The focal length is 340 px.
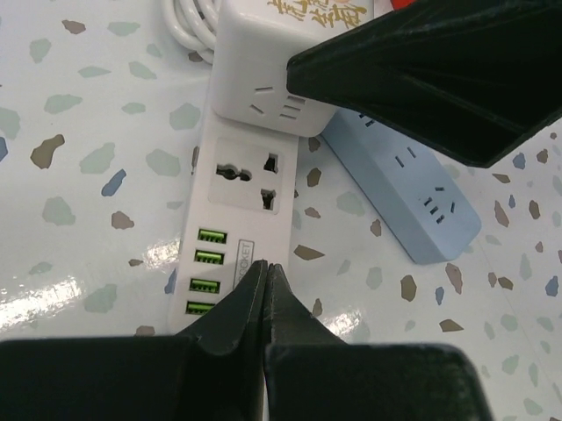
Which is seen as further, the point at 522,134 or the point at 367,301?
the point at 367,301

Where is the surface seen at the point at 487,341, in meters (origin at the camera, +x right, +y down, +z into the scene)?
(0.133, 0.085, 0.224)

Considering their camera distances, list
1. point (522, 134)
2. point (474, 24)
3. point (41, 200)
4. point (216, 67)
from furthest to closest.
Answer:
point (41, 200) → point (216, 67) → point (522, 134) → point (474, 24)

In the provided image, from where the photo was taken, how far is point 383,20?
10.0 centimetres

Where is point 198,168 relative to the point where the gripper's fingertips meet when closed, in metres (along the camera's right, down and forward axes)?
(-0.032, -0.045, 0.007)

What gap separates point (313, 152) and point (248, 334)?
159mm

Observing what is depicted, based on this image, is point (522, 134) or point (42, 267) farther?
point (42, 267)

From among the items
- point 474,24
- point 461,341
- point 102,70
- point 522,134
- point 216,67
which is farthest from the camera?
point 461,341

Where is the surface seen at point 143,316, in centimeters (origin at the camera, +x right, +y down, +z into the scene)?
(-6.8, 4.9, 16.1)

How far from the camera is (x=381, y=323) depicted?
7.94 inches

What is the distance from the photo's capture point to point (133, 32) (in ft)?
0.65

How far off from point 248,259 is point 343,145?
0.10 metres

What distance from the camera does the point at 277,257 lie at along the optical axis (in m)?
0.16

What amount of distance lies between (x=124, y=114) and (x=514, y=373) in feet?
0.95

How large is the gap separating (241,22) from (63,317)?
5.63 inches

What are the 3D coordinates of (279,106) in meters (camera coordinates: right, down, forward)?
(-0.003, -0.045, 0.145)

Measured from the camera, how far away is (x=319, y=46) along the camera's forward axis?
116 mm

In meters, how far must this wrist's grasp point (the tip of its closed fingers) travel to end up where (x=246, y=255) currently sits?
0.01

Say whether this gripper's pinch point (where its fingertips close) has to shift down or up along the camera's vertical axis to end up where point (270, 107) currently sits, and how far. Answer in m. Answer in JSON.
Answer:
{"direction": "up", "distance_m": 0.069}

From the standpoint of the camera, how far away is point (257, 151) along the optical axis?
167 millimetres

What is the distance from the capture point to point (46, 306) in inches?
5.87

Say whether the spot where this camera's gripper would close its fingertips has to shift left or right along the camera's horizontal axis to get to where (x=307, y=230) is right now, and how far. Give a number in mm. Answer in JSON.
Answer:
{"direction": "right", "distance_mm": 21}

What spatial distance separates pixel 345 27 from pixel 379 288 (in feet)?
0.48

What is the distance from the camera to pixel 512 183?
0.27 m

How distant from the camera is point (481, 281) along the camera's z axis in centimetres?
23.6

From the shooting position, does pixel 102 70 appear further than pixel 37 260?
Yes

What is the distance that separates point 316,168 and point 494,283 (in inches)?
5.98
